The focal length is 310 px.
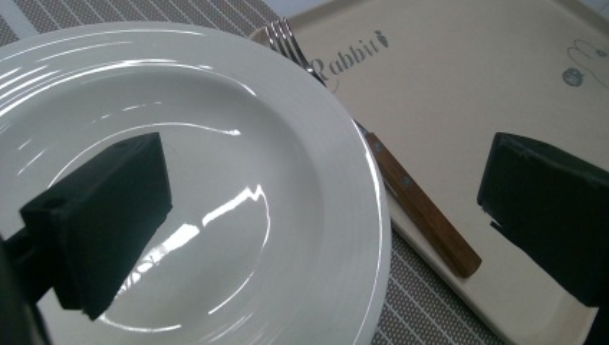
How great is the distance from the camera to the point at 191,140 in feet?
0.57

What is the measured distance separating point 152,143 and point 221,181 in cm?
9.1

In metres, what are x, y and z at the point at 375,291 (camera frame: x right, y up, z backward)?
(0.030, -0.050, -0.131)

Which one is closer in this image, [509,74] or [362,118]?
[362,118]

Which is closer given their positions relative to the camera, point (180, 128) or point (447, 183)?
point (180, 128)

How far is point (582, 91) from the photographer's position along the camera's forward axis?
0.29 metres

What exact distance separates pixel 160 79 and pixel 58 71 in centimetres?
4.6

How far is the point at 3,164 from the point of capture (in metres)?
0.14

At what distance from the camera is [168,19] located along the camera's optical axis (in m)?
0.23

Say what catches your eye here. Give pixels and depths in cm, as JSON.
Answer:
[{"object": "wooden handle", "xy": [422, 219], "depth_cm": 17.9}]

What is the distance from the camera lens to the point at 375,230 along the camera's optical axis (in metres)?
0.14

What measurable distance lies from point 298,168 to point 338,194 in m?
0.03

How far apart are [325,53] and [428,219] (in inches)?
5.70

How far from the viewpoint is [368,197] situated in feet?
0.50

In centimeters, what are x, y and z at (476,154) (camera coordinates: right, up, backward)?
(12.2, 1.3, -22.1)

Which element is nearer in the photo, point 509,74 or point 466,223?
point 466,223

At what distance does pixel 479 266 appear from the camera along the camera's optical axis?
0.17 meters

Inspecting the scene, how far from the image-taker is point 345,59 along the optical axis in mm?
242
